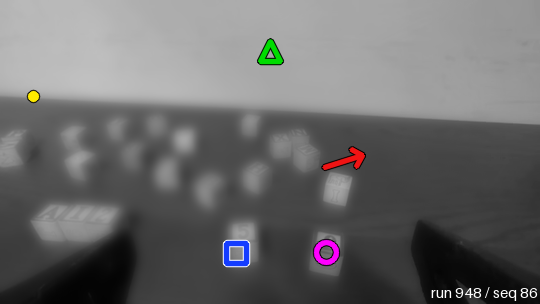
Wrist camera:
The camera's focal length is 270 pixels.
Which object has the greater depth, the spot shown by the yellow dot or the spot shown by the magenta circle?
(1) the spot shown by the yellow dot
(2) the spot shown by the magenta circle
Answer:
1
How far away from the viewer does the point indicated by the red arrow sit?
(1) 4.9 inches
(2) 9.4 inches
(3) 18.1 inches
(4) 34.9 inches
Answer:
3
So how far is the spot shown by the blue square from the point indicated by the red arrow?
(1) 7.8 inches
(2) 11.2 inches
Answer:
2
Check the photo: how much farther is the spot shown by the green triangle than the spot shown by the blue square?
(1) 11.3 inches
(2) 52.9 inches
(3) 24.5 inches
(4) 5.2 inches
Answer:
1
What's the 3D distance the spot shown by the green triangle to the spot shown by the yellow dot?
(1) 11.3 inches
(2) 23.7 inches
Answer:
2
